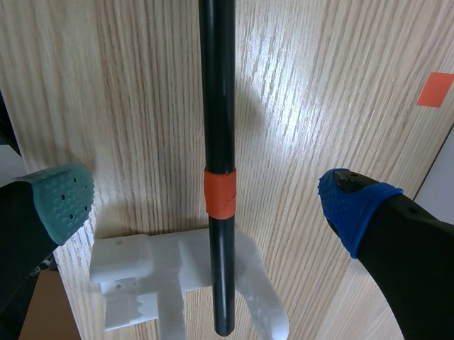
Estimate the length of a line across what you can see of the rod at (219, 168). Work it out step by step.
Actual span ≈ 1.1 cm
Edges: (205, 168), (235, 168)
Apparent span = 235 − 205 = 30 px
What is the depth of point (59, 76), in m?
0.10
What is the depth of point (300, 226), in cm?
18.2
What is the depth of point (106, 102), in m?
0.11
